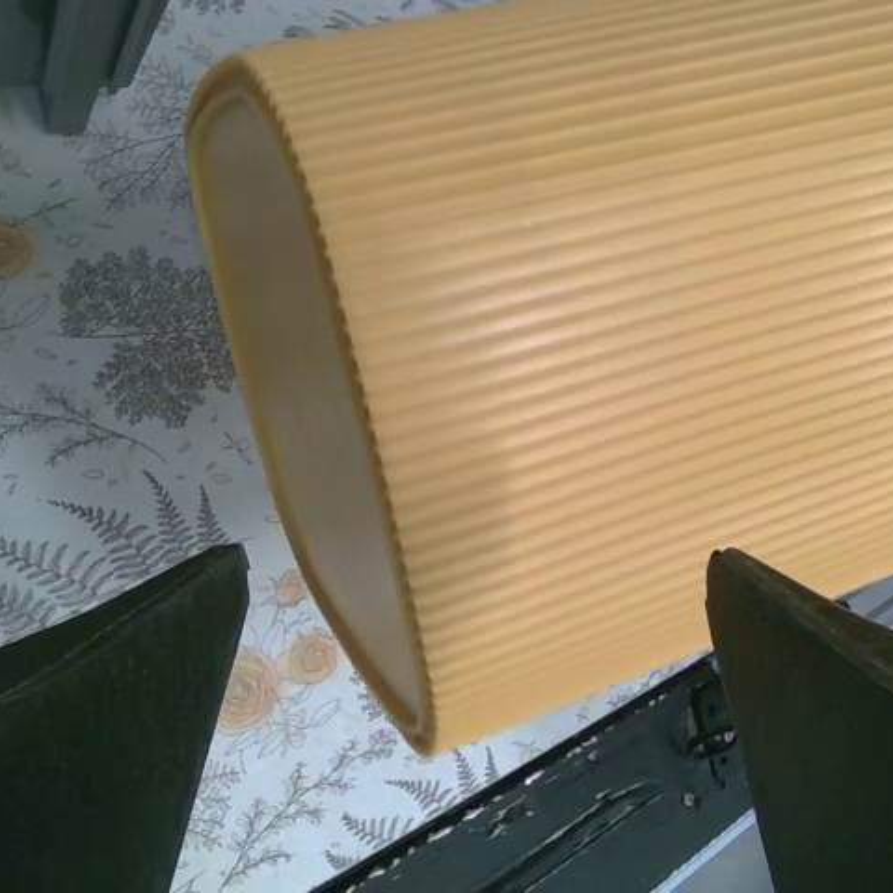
[request] How far forward of the tool tip is the container seen at x=629, y=317, along the tool axis? Roughly is fine. Don't use digits.
[reply] six centimetres
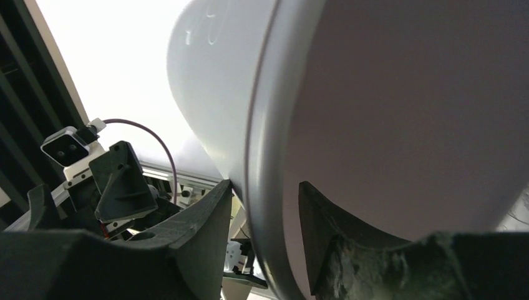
[request] How far forward of the tool tip is the grey container seen at x=405, y=112, along the tool axis? Roughly is fine. Don't use digits.
[reply] six centimetres
